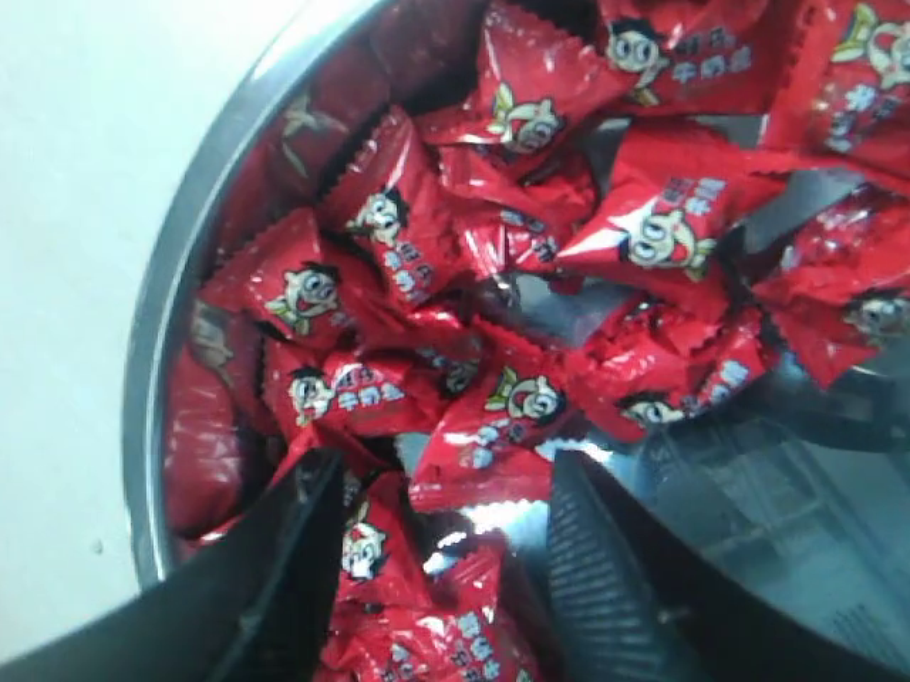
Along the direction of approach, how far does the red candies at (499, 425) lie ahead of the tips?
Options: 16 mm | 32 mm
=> 16 mm
